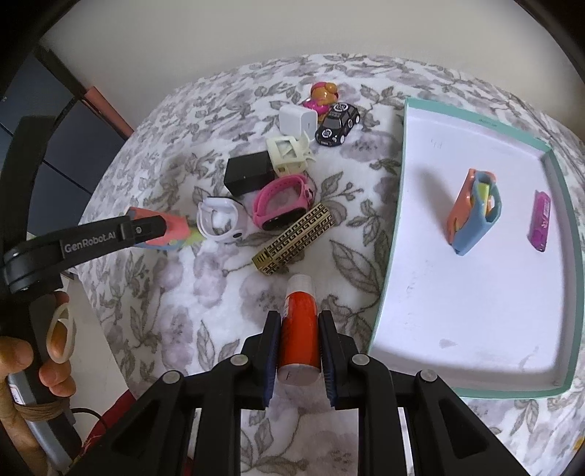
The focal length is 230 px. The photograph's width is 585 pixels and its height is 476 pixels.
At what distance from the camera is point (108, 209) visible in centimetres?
39.0

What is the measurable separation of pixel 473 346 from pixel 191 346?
267 millimetres

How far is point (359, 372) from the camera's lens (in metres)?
0.073

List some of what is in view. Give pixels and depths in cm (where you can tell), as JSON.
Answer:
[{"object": "black toy car", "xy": [338, 123], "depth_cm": 22.0}, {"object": "pink watch", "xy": [282, 203]}, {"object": "orange glue stick", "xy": [299, 330], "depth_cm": 10.5}, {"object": "cream hair clip", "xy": [289, 154], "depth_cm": 21.9}]

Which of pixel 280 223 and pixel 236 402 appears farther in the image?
pixel 280 223

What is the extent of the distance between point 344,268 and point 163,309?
0.703 ft

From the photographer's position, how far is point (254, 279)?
21.1 centimetres

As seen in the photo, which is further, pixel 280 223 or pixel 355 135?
pixel 355 135

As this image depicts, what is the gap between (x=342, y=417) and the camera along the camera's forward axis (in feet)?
0.482

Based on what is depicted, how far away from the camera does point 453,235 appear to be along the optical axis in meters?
0.153

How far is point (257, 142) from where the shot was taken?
0.279 m

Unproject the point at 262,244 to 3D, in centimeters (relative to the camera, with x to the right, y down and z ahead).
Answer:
(-3.4, -1.4, 22.1)

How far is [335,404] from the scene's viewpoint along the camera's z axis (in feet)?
0.218

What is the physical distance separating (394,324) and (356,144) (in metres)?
0.196

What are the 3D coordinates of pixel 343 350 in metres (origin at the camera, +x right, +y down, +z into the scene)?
(0.020, 0.039, 0.087)

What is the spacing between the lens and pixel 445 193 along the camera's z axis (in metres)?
0.177

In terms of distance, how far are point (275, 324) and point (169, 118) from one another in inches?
24.85

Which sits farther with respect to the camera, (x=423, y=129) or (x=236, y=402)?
(x=423, y=129)
